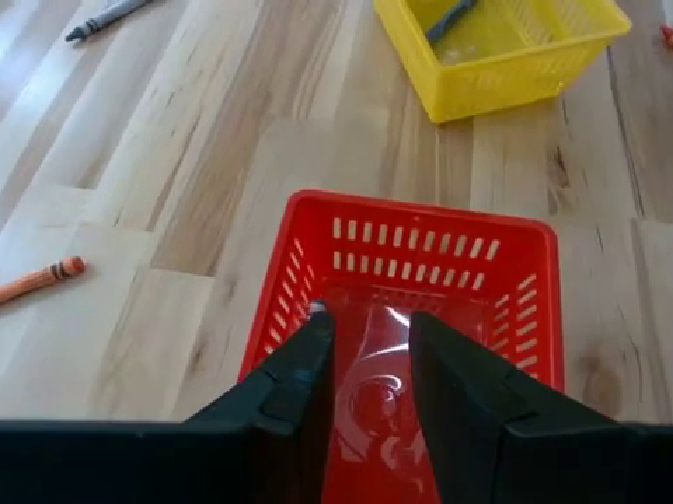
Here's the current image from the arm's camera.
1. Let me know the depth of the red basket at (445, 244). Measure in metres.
About 0.209 m.
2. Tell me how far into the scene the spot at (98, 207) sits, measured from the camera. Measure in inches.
That's 10.6 in.
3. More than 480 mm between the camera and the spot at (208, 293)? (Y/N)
N
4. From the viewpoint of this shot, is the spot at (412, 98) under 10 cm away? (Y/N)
N
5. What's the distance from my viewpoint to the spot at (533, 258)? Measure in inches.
Close to 7.5 in.
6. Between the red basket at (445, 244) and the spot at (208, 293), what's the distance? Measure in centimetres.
12.6 cm
